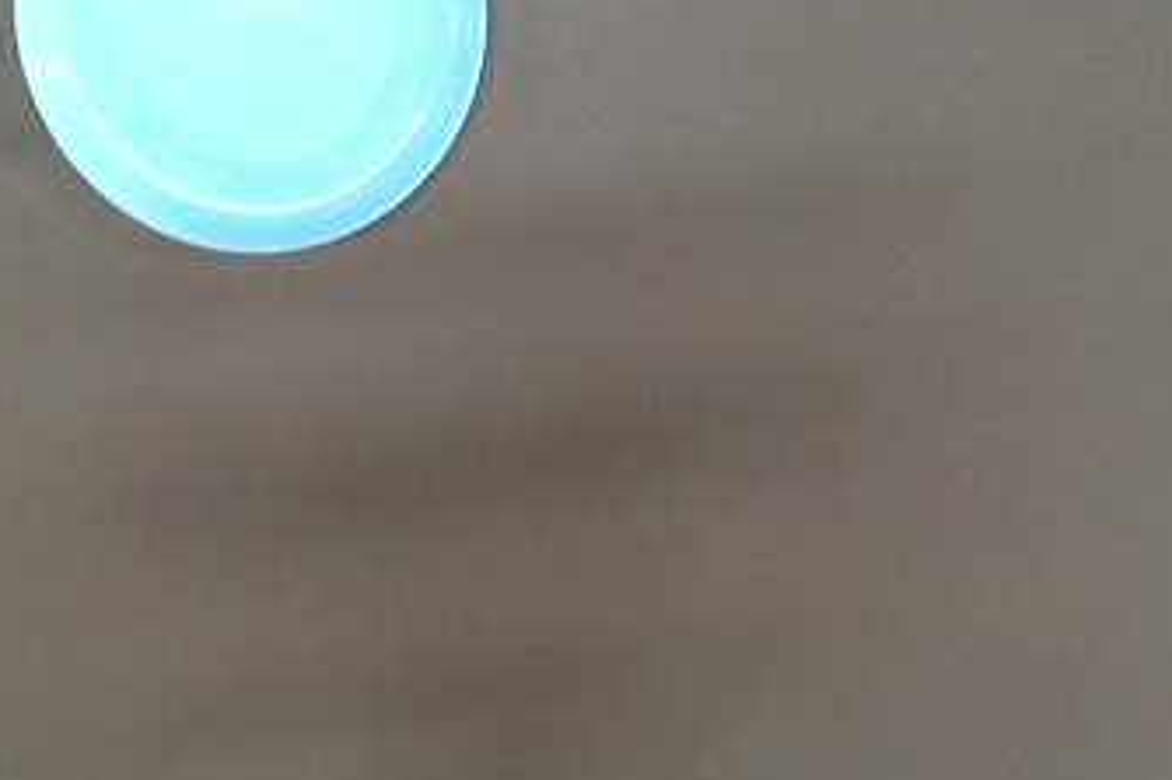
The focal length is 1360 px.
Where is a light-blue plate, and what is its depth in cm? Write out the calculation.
Location: (253, 19)
Endpoints: (15, 8), (484, 8)
Size in the image = 484 − 15 = 469 px
True size ≈ 18.7 cm
Depth = focal length × true size / size in the image = 1360 × 18.7 / 469 = 54.2 cm
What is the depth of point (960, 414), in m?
0.603
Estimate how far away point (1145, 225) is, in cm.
57.8
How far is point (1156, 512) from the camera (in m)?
0.618
